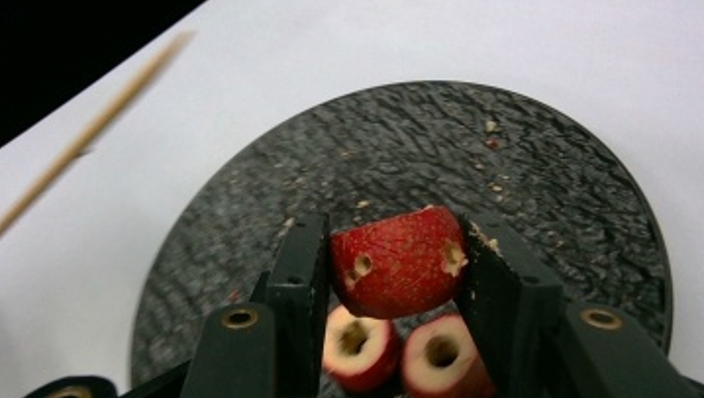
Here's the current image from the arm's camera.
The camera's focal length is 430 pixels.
What's the distance to pixel (x=369, y=144) from the camera position?
1) 320 mm
2) 220 mm
2)
Give me the range from the camera to pixel (x=326, y=120).
1) 235 mm
2) 74 mm
3) 109 mm
4) 160 mm
1)
i need the depth for pixel (x=210, y=89)
1) 356 mm
2) 169 mm
1)
Where along the depth axis is pixel (x=263, y=169), counting from the camera?
1) 231 mm
2) 476 mm
1)
Can you tell how far pixel (x=544, y=195) is from the camera?
1) 309 mm
2) 166 mm
2)
What depth would a depth sensor at the camera report for pixel (x=373, y=20)?
1) 332 mm
2) 230 mm
3) 111 mm
4) 160 mm
1)
Estimate the true distance between pixel (x=210, y=89) and pixel (x=544, y=195).
1) 490 mm
2) 165 mm
3) 285 mm
4) 844 mm
3)
